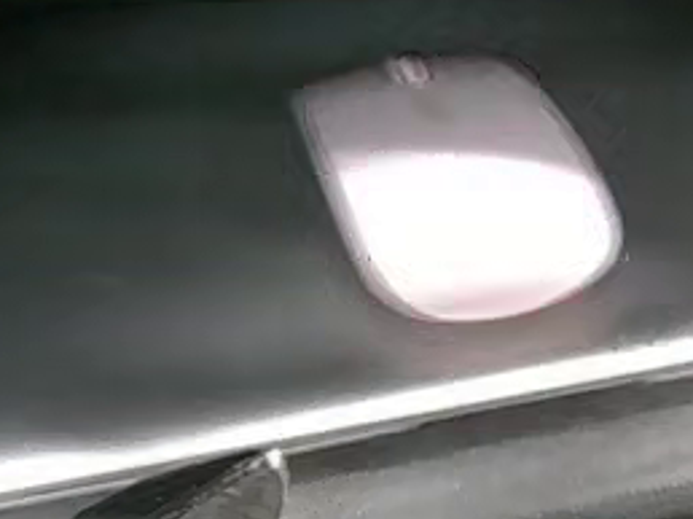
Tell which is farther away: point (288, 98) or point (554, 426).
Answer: point (288, 98)
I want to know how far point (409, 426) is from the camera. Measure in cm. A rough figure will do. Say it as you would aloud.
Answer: twenty centimetres
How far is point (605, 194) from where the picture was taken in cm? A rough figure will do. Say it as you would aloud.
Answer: twenty-three centimetres
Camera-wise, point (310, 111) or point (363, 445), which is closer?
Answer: point (363, 445)
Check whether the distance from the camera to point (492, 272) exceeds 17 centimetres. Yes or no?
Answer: yes
